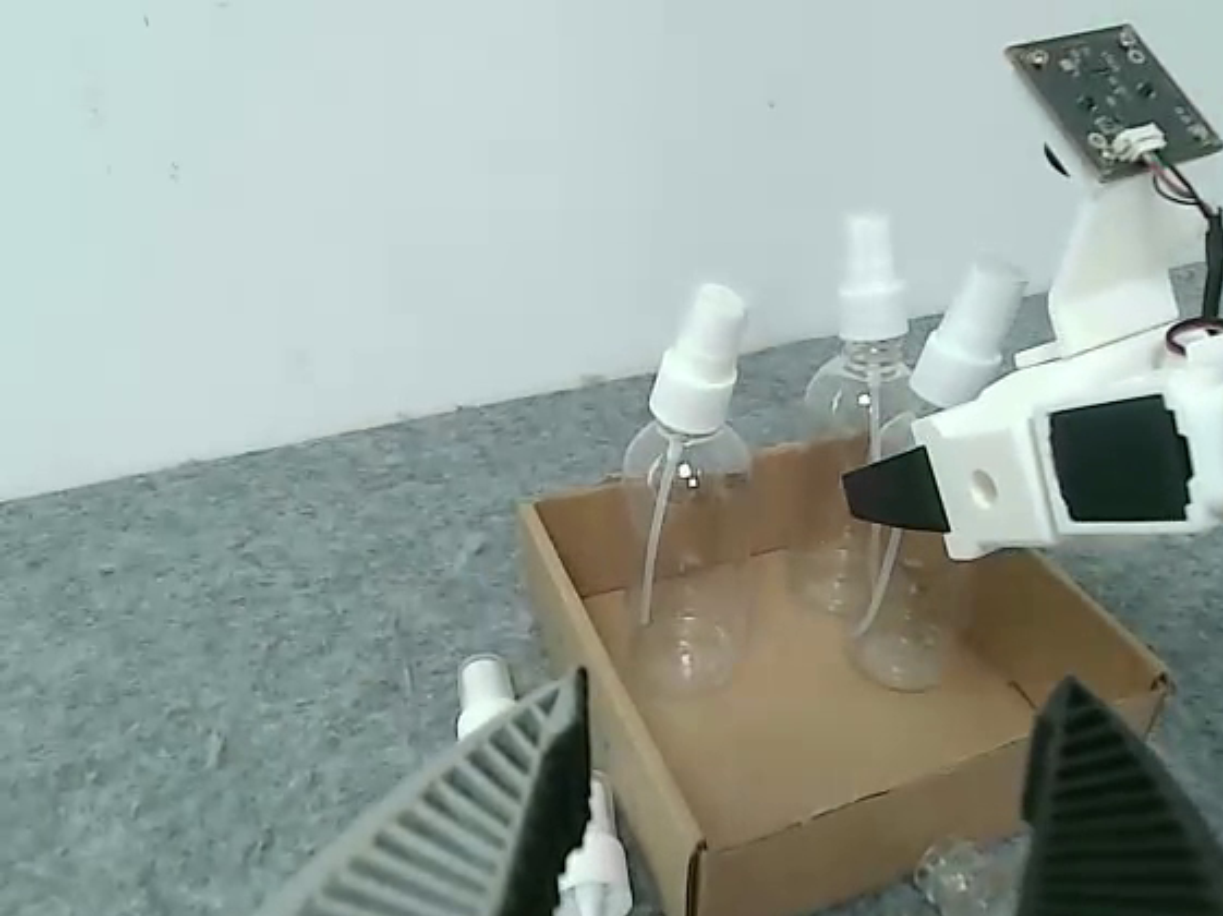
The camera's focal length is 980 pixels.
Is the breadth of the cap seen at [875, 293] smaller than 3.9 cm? Yes.
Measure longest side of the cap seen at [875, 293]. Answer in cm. Around 4.8 cm.
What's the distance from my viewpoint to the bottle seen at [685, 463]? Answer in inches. Around 13.4 in.
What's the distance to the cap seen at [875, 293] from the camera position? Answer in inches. Around 14.9 in.
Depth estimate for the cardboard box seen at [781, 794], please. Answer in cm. Around 37.1 cm.
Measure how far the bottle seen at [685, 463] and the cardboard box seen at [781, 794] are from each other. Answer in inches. Around 5.2 in.
